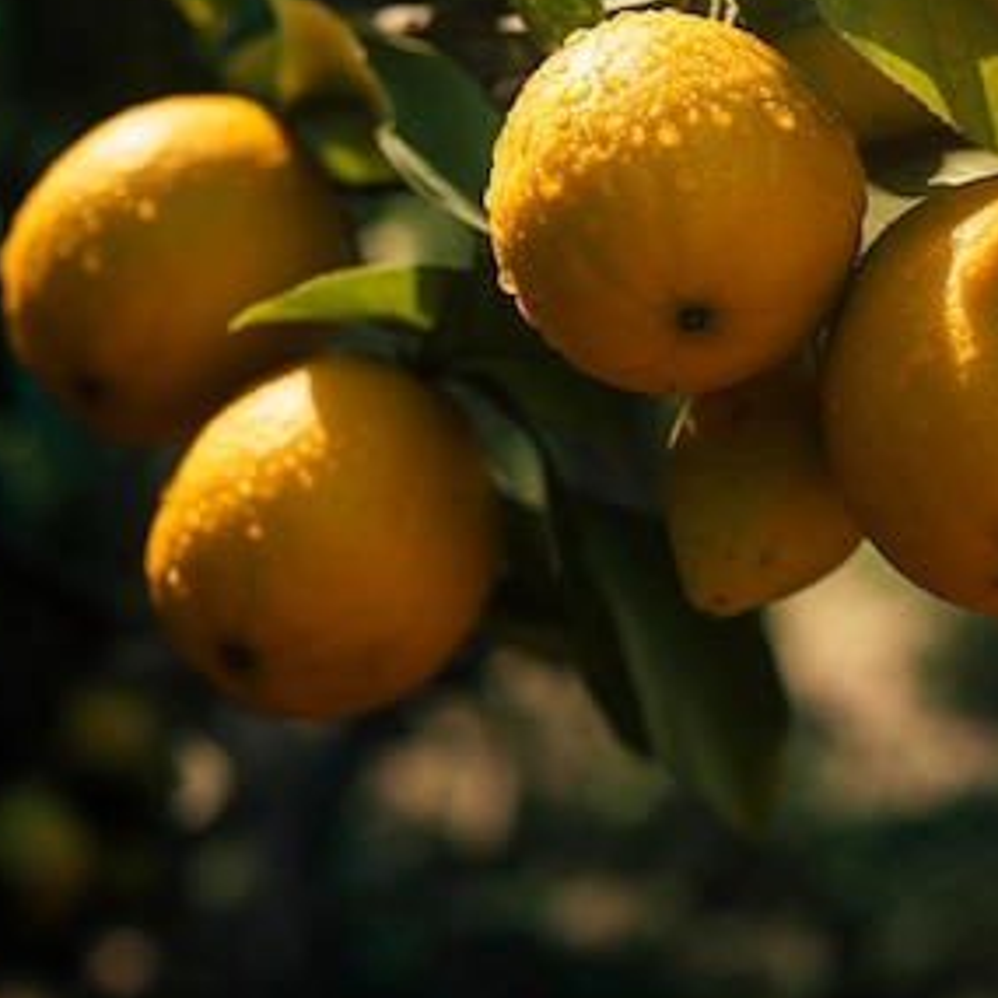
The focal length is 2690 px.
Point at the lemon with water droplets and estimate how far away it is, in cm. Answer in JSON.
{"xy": [674, 204], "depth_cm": 45.6}
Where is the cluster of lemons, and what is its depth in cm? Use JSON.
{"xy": [632, 285], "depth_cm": 45.9}
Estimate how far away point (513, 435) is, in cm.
59.2
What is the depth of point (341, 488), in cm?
53.8
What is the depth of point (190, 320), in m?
0.58
